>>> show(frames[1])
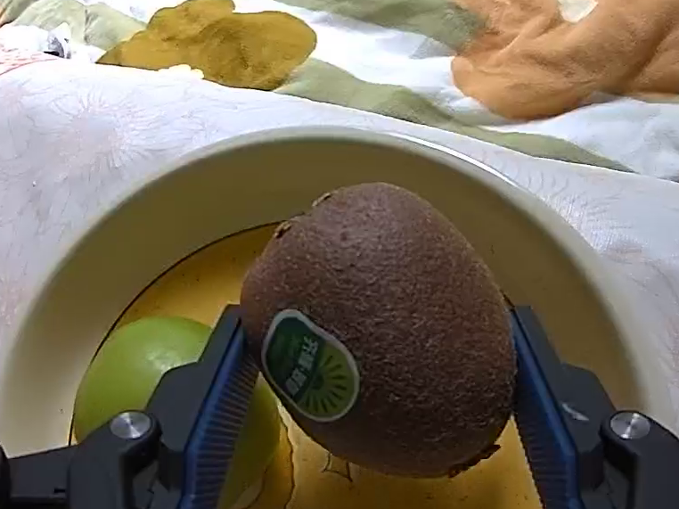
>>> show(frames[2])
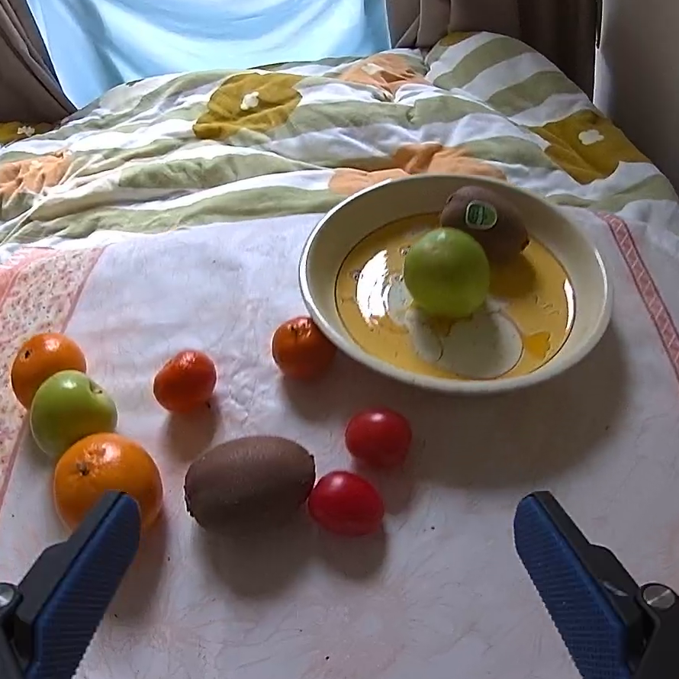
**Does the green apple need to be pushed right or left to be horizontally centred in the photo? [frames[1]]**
Right.

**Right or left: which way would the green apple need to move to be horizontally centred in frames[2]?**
Left.

